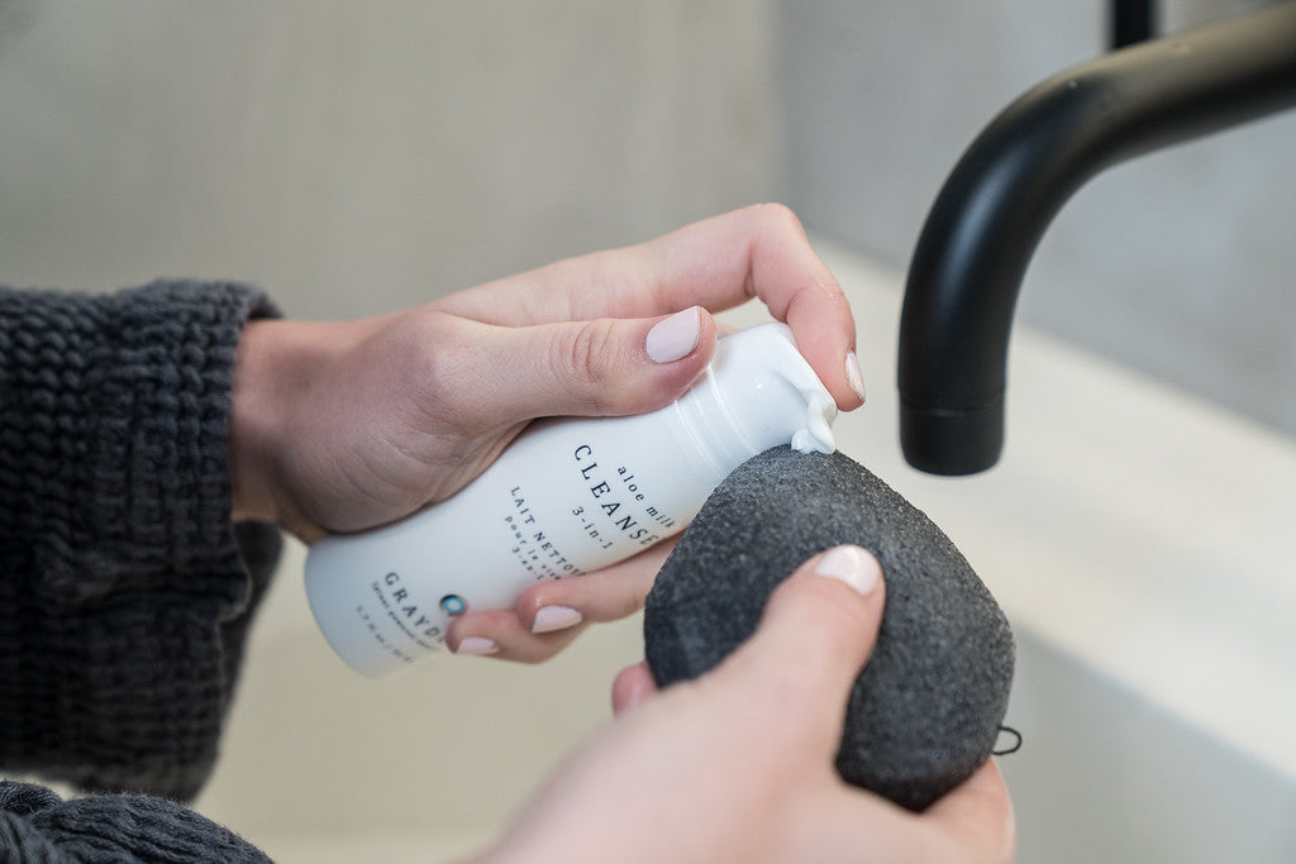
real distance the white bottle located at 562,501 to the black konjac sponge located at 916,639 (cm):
10.0
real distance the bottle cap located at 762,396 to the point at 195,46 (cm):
31.8
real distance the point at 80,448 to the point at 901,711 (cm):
24.9
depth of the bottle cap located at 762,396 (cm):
40.5
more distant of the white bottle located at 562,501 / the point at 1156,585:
point at 1156,585
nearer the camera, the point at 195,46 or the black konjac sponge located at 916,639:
black konjac sponge located at 916,639
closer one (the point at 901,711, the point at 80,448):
point at 901,711
